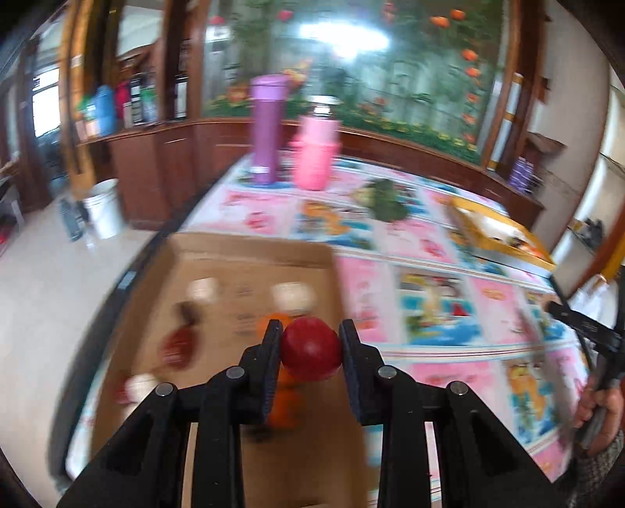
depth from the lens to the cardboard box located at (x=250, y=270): 28.1 cm
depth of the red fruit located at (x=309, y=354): 10.0 cm
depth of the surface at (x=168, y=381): 16.7 cm
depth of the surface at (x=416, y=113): 109.4 cm
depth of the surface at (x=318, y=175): 44.1 cm
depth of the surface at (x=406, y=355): 22.5 cm
